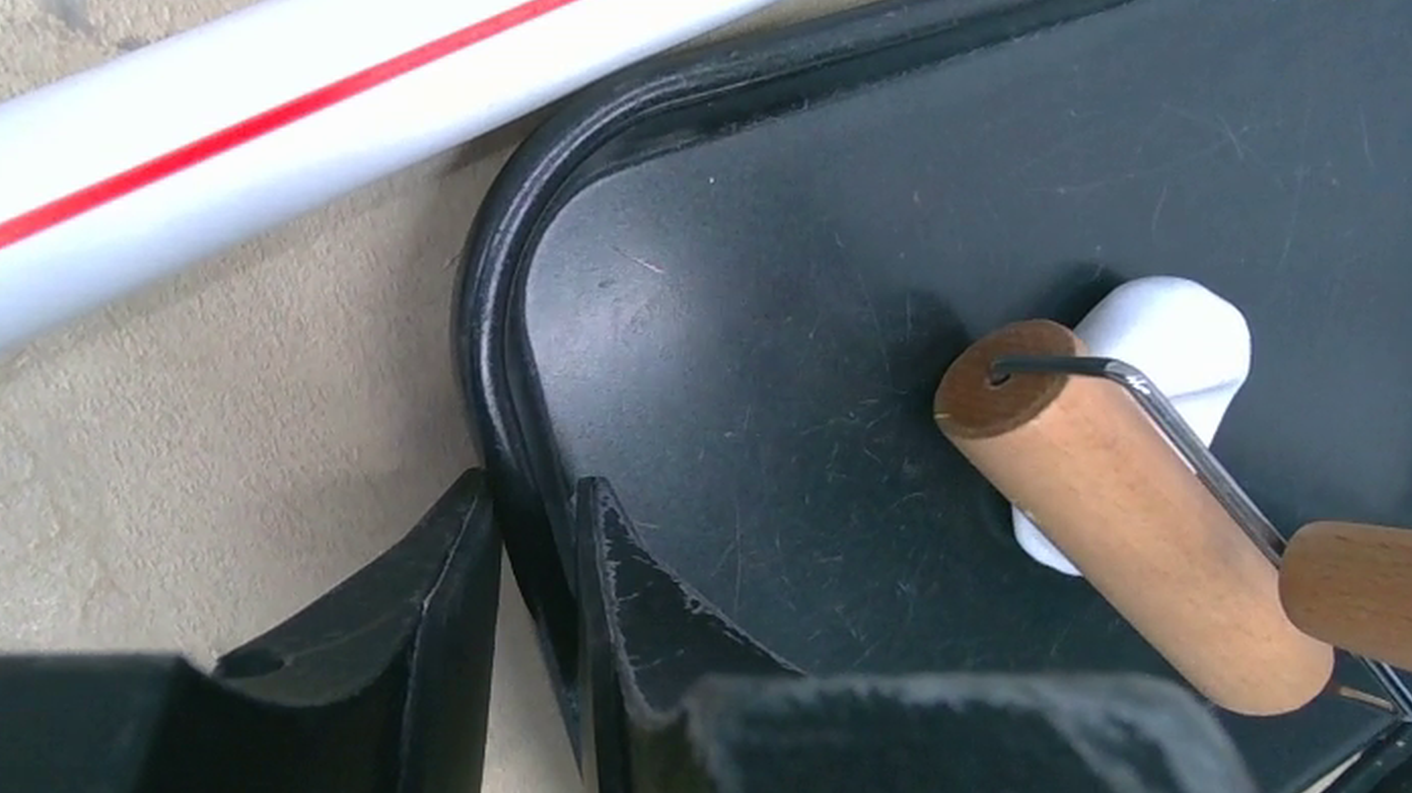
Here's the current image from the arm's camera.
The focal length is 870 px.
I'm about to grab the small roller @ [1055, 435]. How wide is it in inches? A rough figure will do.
1
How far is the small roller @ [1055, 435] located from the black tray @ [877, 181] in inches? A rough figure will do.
2
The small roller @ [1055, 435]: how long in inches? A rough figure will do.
4
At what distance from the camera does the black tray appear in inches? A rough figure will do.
7
